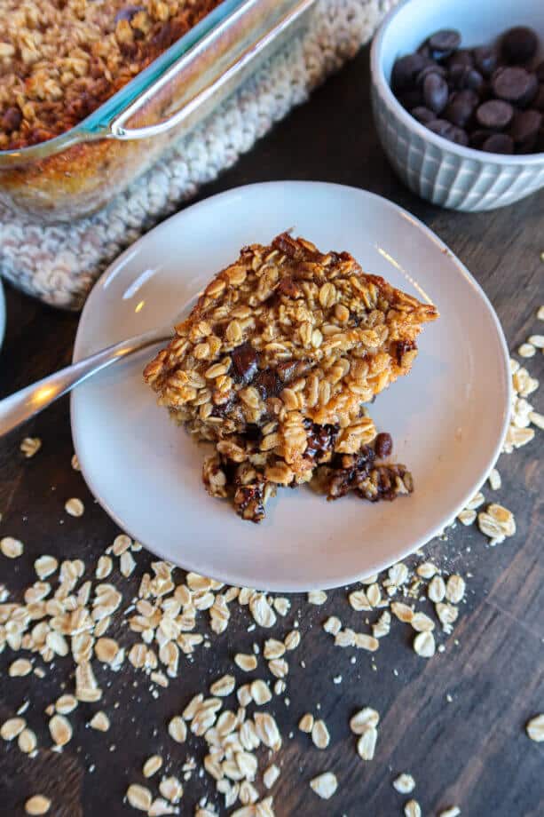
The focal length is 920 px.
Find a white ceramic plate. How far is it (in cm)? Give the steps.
Pixel: (413, 409)
Opposite edges: (72, 431), (505, 360)
Size in the image = sqrt((505 - 72)**2 + (431 - 360)**2) = 439 px
Physical size ~ 16.0 cm
Distance from the camera = focal length * physical size / size in the image = 920 * 16.0 / 439 = 33.5 cm
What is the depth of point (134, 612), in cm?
33.2
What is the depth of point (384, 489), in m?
0.321
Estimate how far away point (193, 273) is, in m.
0.354
